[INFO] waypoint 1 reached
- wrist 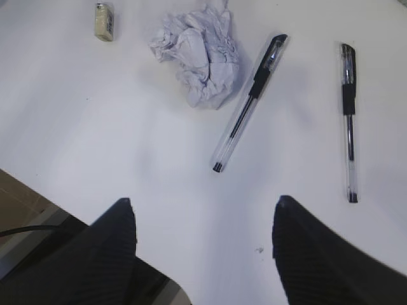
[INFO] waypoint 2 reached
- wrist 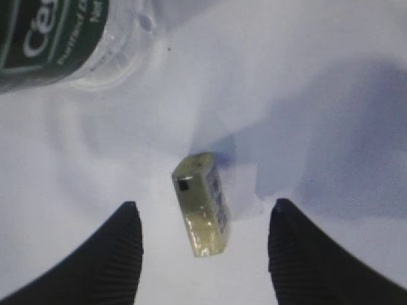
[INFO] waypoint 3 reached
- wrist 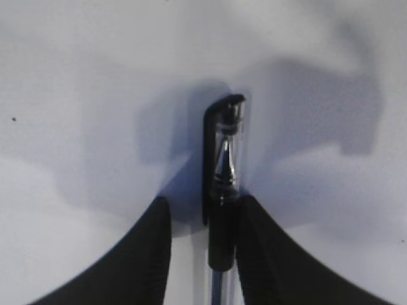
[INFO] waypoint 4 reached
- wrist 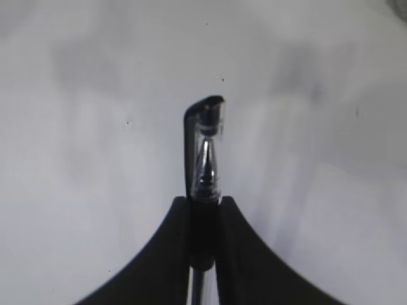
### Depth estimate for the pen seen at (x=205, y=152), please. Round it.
around 0.10 m

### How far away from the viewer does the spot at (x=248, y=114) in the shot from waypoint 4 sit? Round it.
around 0.19 m

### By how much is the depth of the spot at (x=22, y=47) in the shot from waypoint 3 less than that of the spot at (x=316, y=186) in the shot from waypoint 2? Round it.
0.04 m

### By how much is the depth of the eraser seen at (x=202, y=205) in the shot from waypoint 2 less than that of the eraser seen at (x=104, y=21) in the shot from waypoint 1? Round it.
0.19 m

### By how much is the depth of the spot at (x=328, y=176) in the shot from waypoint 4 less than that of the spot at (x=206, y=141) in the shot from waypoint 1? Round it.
0.13 m

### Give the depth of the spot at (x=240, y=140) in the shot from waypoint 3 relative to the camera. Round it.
around 0.11 m

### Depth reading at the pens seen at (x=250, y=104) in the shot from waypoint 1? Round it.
around 0.32 m

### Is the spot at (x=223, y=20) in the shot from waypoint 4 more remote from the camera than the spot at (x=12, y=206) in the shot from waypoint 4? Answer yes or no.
no

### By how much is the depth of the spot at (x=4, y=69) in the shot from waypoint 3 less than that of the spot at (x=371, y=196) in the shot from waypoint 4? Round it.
0.10 m

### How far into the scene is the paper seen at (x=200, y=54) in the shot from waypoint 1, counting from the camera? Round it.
around 0.28 m

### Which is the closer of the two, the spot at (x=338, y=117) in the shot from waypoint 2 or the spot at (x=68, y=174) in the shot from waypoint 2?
the spot at (x=338, y=117) in the shot from waypoint 2

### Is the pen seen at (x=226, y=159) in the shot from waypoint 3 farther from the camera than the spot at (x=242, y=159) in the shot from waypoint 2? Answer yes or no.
no

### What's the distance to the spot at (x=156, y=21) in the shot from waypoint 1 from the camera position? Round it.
around 0.33 m

